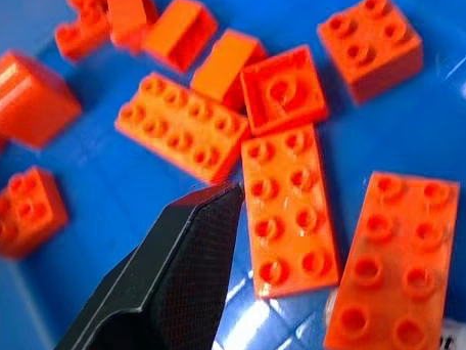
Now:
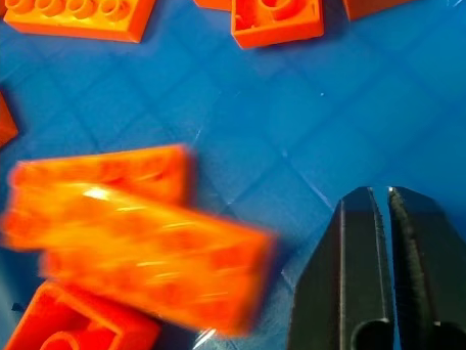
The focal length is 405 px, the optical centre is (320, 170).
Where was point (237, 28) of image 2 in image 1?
[255, 124]
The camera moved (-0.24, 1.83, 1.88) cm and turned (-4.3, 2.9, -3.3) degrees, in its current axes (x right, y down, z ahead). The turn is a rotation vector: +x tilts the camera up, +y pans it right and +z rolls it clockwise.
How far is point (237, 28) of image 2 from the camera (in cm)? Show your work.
Match in image 1: (255, 124)
Lens distortion: small
Without the rotation = (255, 124) rotated by (4.3, -2.9, 3.3) degrees = (237, 88)
Shift in y = 88 - 28 = 60 px
Pixels from centre = 88 - 170 = -82 px
Depth = (focal length * move down - pixels from centre * move ahead) / shift = (405 * 1.83 - (-82) * 1.88) / 60 = (741.15 - (-154.16)) / 60 = 895.31 / 60 = 14.9 cm
